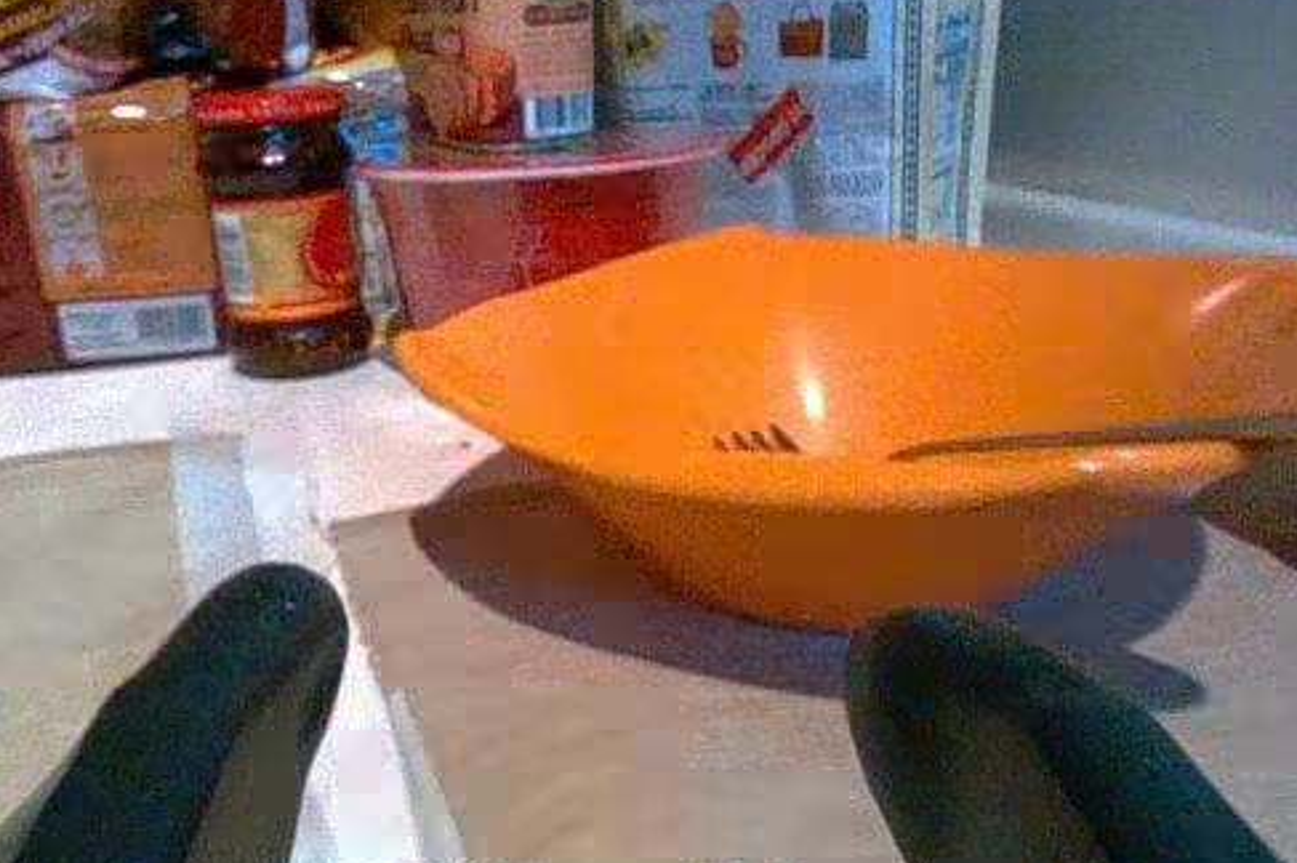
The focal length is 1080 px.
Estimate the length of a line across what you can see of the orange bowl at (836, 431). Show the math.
Real span: about 13.5 cm
Edges: (444, 408), (1245, 455)
Apparent span = sqrt((1245 - 444)^2 + (455 - 408)^2) = 802 px
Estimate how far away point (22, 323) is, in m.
0.452
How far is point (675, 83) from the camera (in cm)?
44.7
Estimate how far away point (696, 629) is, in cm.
23.9
